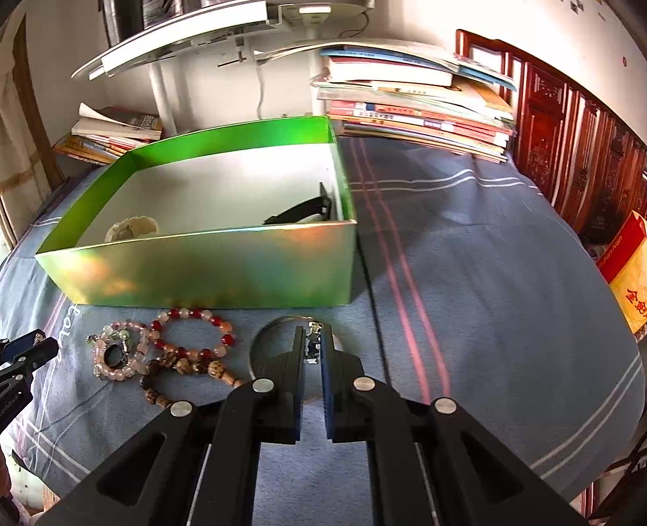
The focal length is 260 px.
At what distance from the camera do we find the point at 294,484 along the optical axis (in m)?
0.10

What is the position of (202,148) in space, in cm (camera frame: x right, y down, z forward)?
(-14.8, -14.2, 27.9)

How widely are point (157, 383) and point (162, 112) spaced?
569 mm

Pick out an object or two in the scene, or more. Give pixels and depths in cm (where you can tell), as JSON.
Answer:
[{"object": "silver bangle", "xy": [277, 321]}, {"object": "brown bead bracelet", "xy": [214, 367]}, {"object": "small silver charm", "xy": [313, 346]}, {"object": "pale bracelet", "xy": [132, 230]}, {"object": "black strap", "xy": [304, 211], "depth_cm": 23.0}, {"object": "pink bead bracelet", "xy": [102, 361]}]

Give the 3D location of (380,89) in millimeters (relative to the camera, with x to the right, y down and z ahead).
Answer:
(78, -230, 289)

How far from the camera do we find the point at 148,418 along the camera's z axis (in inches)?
4.74

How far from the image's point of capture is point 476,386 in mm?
134

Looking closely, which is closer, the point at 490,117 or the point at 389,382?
the point at 389,382

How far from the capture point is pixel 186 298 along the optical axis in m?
0.17

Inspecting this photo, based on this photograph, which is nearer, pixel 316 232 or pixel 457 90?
pixel 316 232

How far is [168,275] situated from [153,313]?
0.06m

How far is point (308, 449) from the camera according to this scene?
0.381 ft

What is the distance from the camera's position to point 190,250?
0.13 m

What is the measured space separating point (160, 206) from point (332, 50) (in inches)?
11.93

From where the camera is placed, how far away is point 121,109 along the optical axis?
0.44 meters

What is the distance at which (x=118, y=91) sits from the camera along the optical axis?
1.356 feet

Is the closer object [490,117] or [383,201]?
[383,201]

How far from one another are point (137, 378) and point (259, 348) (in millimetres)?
96
